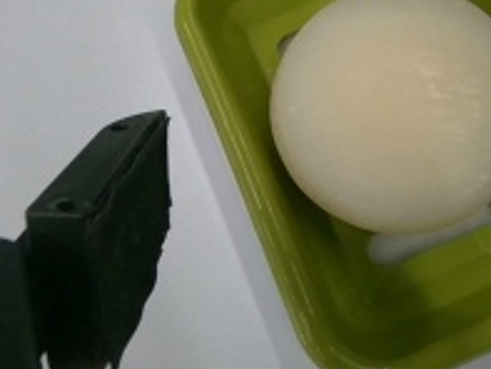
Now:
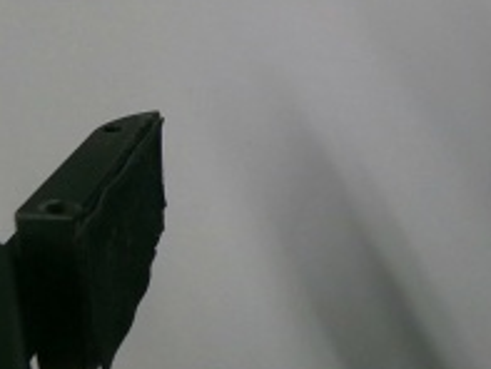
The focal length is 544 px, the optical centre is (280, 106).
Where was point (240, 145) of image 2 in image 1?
out of view
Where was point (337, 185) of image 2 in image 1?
out of view
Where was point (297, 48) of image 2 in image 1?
out of view
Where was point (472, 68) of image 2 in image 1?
out of view
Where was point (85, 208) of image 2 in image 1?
on the gripper
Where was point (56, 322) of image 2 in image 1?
on the gripper
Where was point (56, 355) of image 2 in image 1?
on the gripper
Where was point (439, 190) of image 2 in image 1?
out of view
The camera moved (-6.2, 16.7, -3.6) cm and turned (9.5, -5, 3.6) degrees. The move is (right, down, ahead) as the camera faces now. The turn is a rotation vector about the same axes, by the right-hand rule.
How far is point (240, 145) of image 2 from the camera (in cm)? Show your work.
Same point in image 1: out of view, so can't triangulate
Estimated depth ~ 16.8 cm
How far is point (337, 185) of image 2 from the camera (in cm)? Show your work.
Same point in image 1: out of view, so can't triangulate
Estimated depth ~ 15.8 cm
